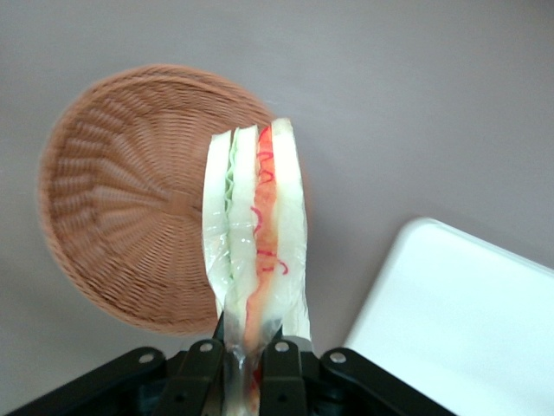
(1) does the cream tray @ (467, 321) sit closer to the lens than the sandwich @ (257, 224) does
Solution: No
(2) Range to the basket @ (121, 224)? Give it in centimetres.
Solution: Its depth is about 40 cm.
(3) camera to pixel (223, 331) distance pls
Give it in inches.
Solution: Close to 5 in.
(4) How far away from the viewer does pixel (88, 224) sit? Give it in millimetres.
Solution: Roughly 399 mm from the viewpoint.
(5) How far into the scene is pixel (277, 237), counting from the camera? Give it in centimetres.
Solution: Pixel (277, 237) sits about 14 cm away.
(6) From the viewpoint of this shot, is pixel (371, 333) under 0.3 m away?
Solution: No
